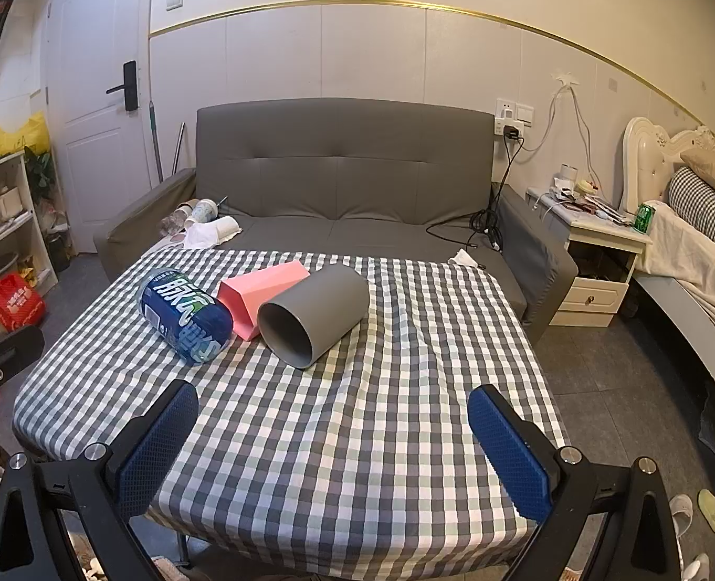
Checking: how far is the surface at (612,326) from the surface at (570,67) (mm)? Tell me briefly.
~1164 mm
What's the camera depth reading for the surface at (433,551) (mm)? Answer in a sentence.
The camera is 166 mm from the surface at (433,551).
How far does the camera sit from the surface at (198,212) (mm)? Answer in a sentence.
The surface at (198,212) sits about 1033 mm away.
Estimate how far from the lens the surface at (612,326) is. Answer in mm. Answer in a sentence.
The surface at (612,326) sits about 1175 mm away.
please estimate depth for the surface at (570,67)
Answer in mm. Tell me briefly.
About 890 mm from the camera.
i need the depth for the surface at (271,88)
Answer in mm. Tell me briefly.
Roughly 1068 mm from the viewpoint.
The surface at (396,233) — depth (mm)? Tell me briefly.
1075 mm or so.
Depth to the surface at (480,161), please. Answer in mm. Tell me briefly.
1067 mm, roughly.
